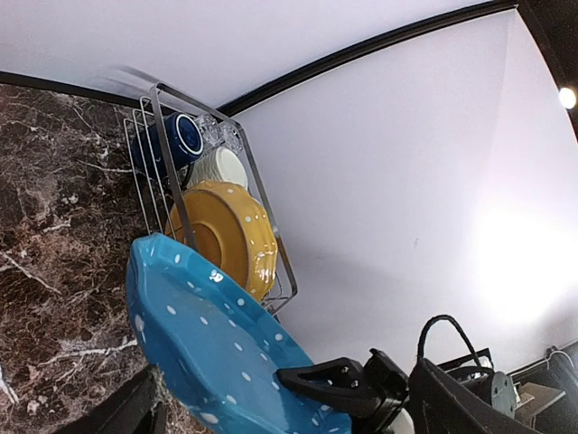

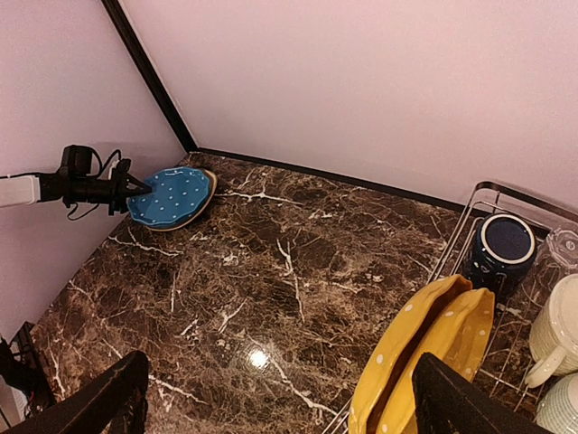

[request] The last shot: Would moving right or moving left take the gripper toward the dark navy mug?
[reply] right
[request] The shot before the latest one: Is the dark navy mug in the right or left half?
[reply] left
